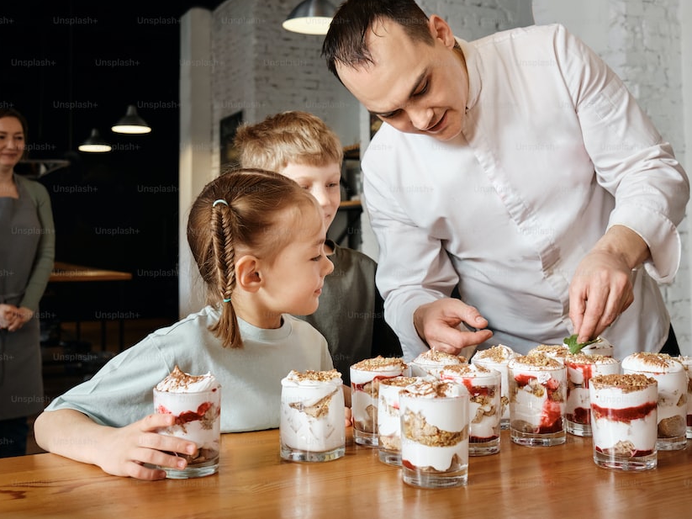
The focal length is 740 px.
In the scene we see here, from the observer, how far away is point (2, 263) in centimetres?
329

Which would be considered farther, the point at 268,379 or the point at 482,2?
the point at 482,2

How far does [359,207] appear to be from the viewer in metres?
5.86

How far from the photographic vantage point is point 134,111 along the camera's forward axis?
7483mm

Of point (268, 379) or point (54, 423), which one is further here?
point (268, 379)

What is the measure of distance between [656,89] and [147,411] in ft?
11.0

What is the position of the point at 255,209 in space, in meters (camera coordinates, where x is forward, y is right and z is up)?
(1.41, -0.17, 0.09)

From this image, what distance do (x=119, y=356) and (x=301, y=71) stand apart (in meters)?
6.26

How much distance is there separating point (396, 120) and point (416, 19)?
0.22 m

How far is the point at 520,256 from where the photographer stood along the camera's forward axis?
6.13 feet

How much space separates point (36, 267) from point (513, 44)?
2.47m

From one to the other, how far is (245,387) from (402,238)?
2.45ft

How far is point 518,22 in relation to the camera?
16.9 ft

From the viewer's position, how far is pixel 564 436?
1200 mm

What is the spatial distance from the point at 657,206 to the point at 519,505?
888mm

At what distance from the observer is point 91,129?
413 inches

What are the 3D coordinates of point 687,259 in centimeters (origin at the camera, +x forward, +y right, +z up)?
(380, 178, 0)

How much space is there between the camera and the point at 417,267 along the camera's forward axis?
1.96 meters

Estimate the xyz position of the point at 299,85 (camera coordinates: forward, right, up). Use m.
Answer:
(7.23, -0.45, 1.70)

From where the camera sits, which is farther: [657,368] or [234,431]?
[234,431]

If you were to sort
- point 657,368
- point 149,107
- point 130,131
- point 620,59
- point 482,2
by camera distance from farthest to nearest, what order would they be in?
1. point 149,107
2. point 130,131
3. point 482,2
4. point 620,59
5. point 657,368

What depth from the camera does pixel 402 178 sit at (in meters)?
1.95

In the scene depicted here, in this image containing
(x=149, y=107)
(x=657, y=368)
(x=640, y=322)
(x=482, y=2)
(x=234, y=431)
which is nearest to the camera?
(x=657, y=368)
